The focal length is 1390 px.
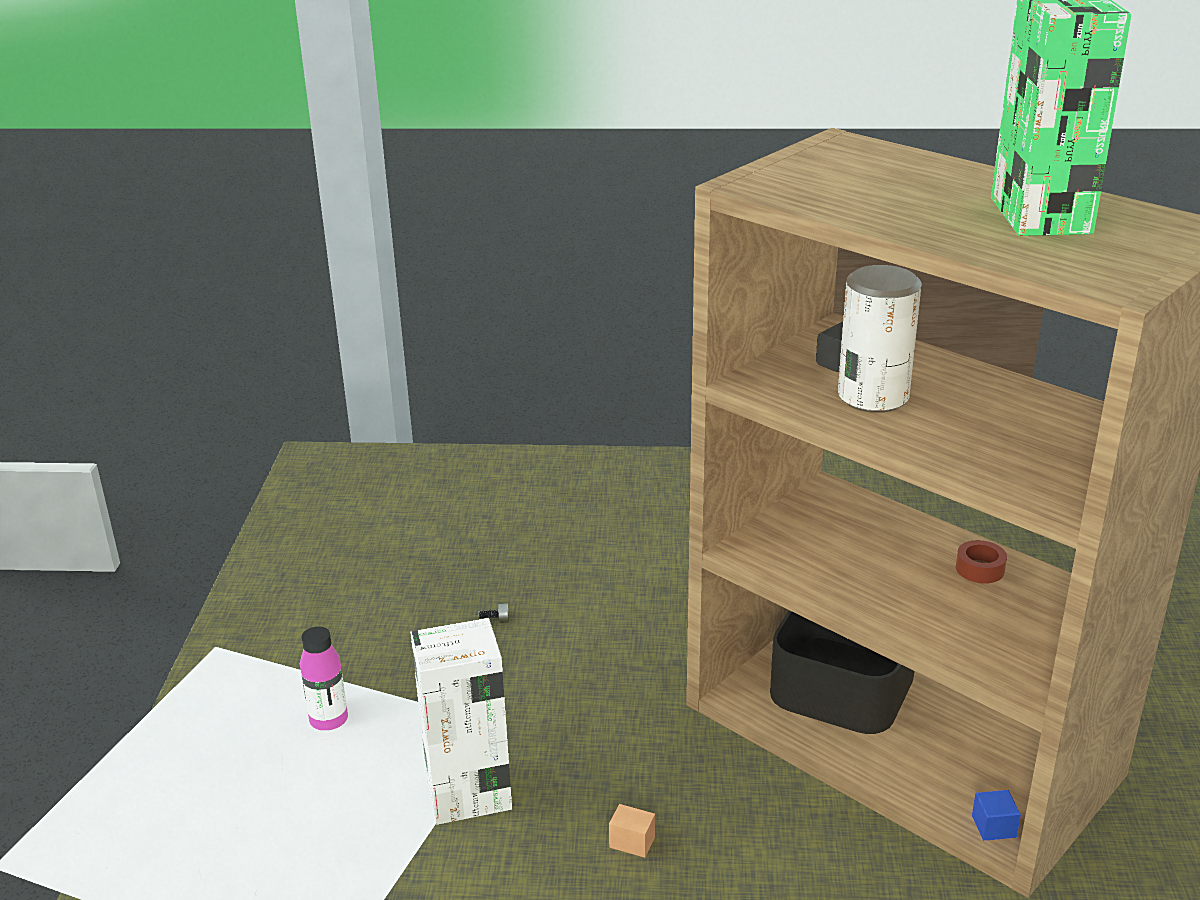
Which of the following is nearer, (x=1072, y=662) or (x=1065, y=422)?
(x=1072, y=662)

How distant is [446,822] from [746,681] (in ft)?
1.222

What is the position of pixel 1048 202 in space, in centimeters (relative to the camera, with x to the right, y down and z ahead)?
(35.9, -19.8, 111.5)

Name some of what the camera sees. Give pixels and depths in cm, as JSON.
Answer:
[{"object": "block", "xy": [996, 815], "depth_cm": 133.3}, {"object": "bolt", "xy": [499, 613], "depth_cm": 167.1}]

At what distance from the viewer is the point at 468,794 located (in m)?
1.393

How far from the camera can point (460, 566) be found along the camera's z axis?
1.787m

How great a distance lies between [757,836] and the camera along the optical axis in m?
1.382

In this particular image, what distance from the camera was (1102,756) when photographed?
1.341 meters

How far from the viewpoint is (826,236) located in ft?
3.824

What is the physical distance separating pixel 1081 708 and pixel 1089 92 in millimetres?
528

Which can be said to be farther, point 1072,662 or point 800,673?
point 800,673

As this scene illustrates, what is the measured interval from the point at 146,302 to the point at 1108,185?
3333 mm

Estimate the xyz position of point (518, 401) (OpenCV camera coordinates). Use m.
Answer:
(-0.216, -0.129, 3.693)

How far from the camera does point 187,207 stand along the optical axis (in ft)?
16.330

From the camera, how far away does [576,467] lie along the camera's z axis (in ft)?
6.530

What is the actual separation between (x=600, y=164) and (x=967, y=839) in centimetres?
421.5

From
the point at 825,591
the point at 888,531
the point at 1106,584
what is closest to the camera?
the point at 1106,584

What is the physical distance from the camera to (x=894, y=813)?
139.0 centimetres
